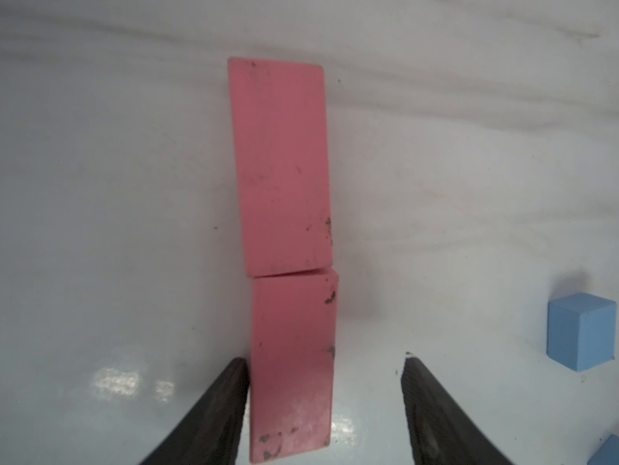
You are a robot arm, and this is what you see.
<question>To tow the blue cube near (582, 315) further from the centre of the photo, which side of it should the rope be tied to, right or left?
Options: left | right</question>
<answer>right</answer>
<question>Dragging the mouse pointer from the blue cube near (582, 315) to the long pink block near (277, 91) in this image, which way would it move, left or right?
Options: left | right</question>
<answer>left</answer>
